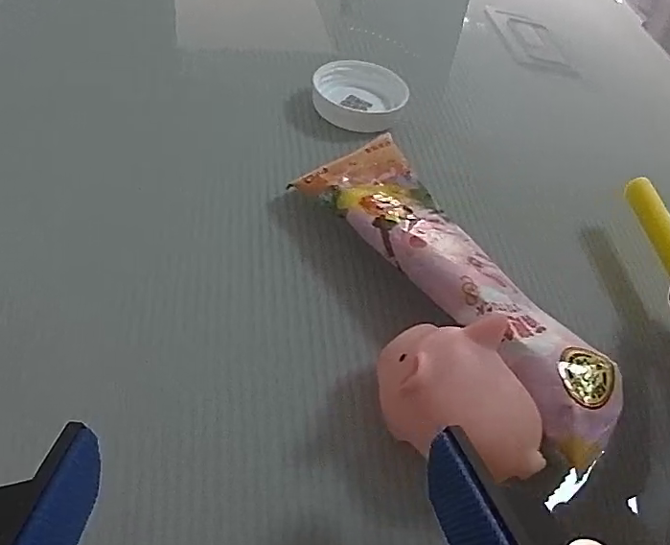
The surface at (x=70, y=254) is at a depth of 0.176 m.
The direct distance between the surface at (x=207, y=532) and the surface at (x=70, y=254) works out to 0.099 m.
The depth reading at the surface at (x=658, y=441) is 0.164 m.
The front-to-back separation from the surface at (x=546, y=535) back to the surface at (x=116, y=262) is 0.096 m.
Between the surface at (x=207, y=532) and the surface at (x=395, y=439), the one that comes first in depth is the surface at (x=207, y=532).
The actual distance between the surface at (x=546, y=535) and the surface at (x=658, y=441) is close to 0.111 m.
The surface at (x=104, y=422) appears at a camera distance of 0.143 m.
